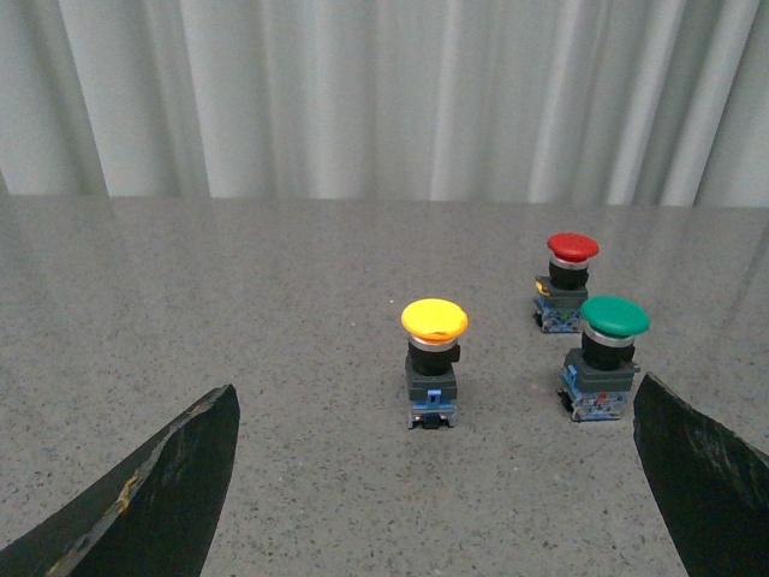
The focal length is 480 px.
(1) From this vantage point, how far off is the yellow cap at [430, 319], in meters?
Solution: ~0.273 meters
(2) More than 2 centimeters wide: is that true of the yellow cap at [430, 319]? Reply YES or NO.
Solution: YES
